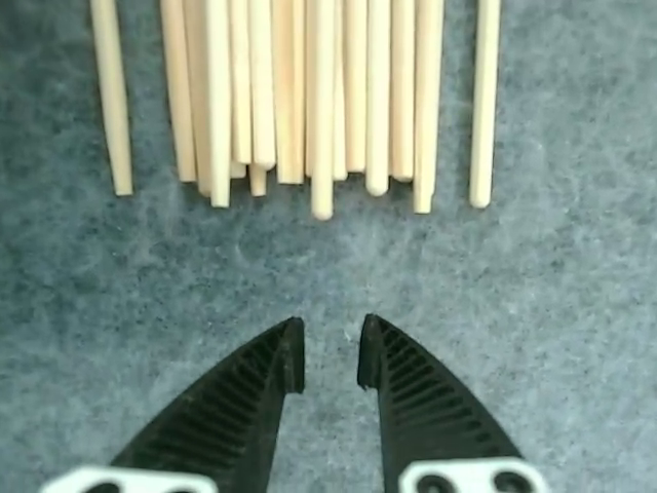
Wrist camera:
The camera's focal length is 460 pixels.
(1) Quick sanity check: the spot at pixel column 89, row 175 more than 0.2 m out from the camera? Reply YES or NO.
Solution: NO
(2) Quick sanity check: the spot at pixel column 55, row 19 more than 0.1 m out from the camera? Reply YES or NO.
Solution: YES
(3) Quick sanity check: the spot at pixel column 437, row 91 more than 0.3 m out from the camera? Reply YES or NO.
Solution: NO
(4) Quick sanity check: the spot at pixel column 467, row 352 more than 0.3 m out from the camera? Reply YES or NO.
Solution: NO
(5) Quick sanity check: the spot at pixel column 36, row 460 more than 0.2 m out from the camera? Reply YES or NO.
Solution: NO
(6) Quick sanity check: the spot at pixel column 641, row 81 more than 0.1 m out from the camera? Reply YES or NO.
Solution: YES
